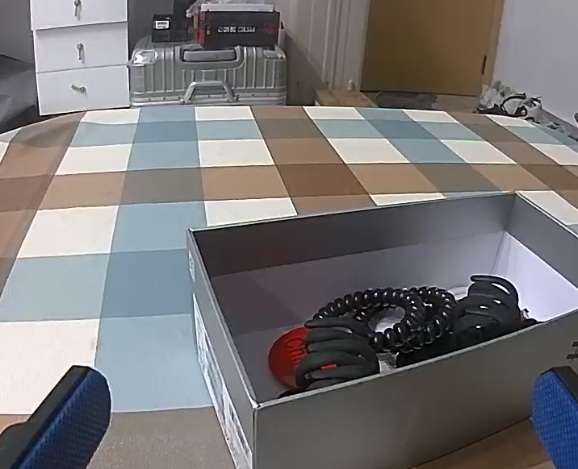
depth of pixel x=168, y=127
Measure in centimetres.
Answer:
49.2 centimetres
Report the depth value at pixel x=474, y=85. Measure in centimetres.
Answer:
236.6 centimetres
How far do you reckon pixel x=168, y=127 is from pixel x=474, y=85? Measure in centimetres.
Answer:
226.1 centimetres
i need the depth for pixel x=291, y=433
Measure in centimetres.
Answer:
13.4 centimetres
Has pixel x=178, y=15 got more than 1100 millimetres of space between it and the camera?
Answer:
yep
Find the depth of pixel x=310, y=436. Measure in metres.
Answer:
0.138 metres
